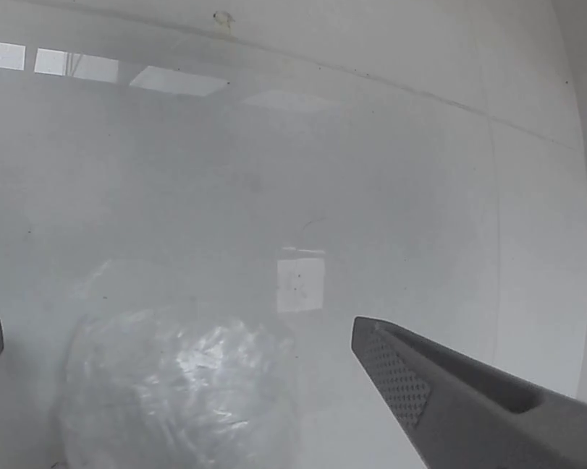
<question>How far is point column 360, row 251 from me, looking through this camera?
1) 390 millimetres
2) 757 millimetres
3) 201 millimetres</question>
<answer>3</answer>
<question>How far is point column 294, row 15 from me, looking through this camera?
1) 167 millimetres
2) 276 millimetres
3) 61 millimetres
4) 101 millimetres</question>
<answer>1</answer>
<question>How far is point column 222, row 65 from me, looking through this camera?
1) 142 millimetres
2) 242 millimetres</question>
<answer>1</answer>
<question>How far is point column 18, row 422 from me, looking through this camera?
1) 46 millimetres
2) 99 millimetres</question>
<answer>2</answer>
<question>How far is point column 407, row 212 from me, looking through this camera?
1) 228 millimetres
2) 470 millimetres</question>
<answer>1</answer>
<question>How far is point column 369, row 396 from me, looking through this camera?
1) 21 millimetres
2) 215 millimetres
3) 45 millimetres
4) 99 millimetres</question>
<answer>2</answer>
